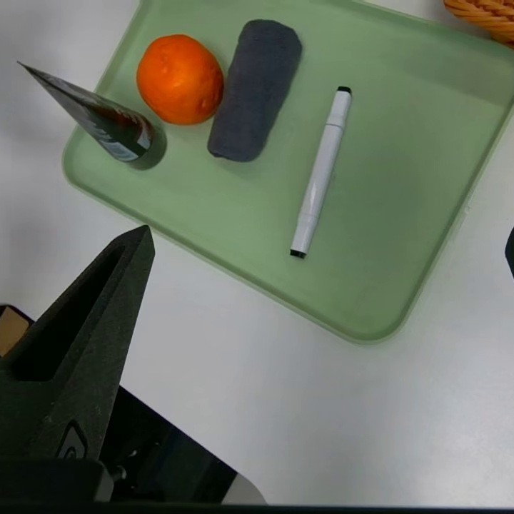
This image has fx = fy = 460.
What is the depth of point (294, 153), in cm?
41.5
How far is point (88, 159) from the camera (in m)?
0.48
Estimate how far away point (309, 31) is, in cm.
42.9
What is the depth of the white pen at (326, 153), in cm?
39.5
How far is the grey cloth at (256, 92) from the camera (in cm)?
40.5
